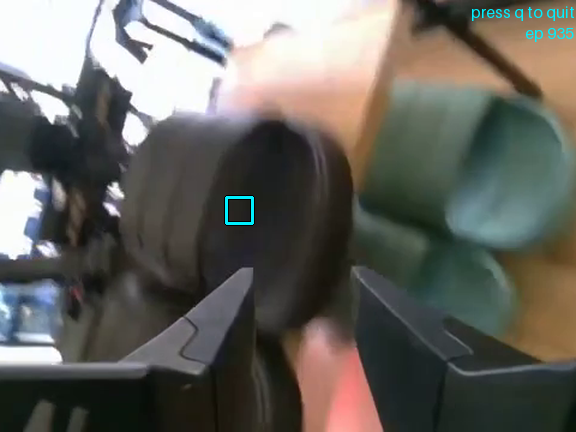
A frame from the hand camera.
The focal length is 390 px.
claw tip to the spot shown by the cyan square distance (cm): 9.6
